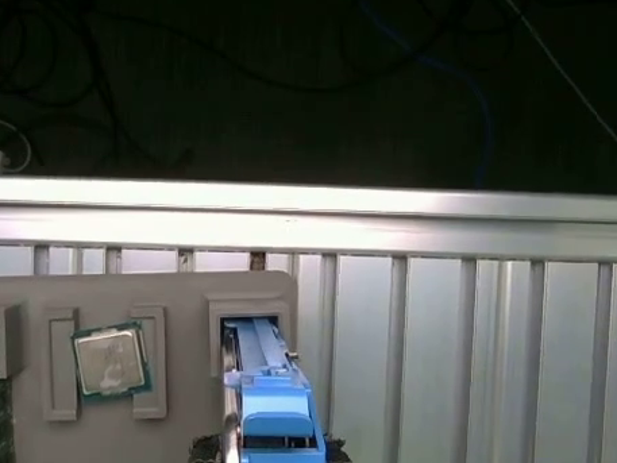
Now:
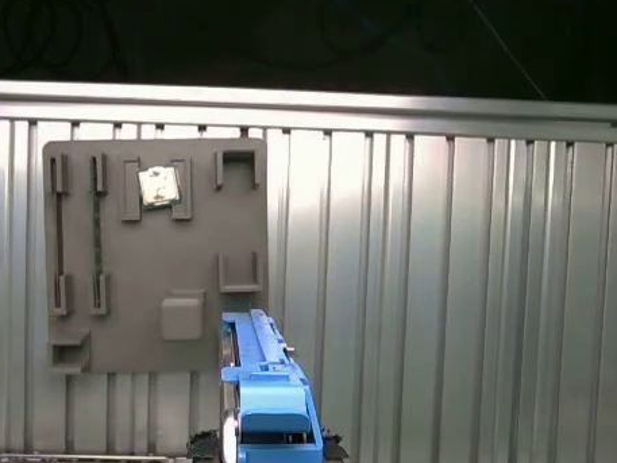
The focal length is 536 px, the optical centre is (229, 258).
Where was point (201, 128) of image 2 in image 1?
[184, 255]
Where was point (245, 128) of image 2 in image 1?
[256, 254]
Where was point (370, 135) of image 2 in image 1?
[468, 262]
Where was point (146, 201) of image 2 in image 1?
[88, 390]
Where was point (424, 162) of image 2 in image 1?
[558, 307]
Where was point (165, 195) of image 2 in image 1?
[120, 378]
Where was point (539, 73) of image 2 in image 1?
[599, 97]
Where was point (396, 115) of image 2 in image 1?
[511, 228]
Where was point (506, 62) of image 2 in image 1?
[561, 84]
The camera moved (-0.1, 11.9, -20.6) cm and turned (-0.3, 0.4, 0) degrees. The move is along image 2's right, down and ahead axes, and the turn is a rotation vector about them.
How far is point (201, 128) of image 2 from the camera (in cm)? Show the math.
Same point in image 1: (184, 255)
Lens distortion: small
With the camera's turn undone = (184, 255) rotated by (0.3, -0.4, 0) degrees = (180, 252)
Shift in y = 252 - 128 = 124 px
Pixels from centre = 252 - 258 = -6 px
Depth = (focal length * move down - pixels from centre * move ahead) / shift = (536 * 11.9 - (-6) * (-20.6)) / 124 = (6378.4 - 123.6) / 124 = 6254.8 / 124 = 50.4 cm
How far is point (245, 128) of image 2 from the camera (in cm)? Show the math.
Same point in image 1: (256, 254)
Lens distortion: small
With the camera's turn undone = (256, 254) rotated by (0.3, -0.4, 0) degrees = (252, 251)
Shift in y = 251 - 128 = 123 px
Pixels from centre = 251 - 258 = -7 px
Depth = (focal length * move down - pixels from centre * move ahead) / shift = (536 * 11.9 - (-7) * (-20.6)) / 123 = (6378.4 - 144.2) / 123 = 6234.2 / 123 = 50.7 cm
